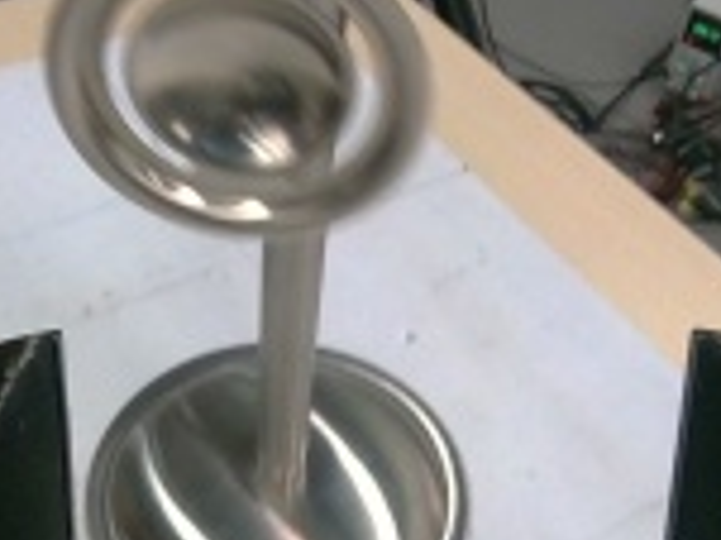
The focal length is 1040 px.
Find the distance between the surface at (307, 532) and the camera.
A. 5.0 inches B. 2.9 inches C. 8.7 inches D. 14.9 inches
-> D.
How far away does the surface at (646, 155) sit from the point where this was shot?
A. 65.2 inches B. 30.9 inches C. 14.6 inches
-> A.
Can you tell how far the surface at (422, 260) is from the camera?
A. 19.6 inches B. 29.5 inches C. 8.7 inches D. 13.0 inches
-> A.
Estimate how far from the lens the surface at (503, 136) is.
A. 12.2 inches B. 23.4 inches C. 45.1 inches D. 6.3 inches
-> B.
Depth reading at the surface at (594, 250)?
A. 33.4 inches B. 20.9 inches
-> B.
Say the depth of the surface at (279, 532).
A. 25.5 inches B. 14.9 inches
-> B.
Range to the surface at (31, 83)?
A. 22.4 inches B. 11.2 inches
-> A.
